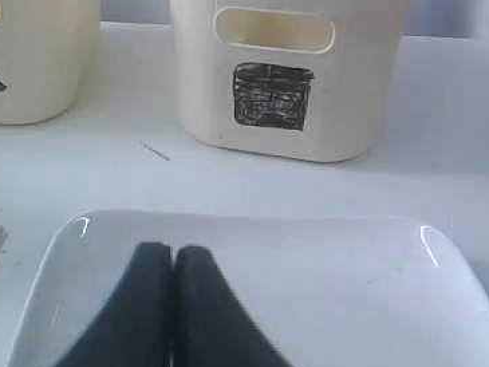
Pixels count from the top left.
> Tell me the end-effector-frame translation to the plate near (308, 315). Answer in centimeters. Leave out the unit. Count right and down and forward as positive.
8.0, 16.7, 20.9
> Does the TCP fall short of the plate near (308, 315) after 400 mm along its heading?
No.
